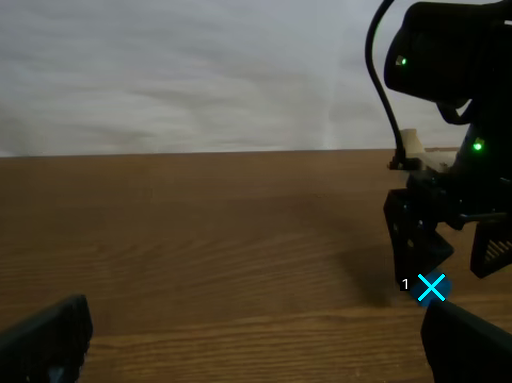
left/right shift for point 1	160 mm right
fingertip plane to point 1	194 mm
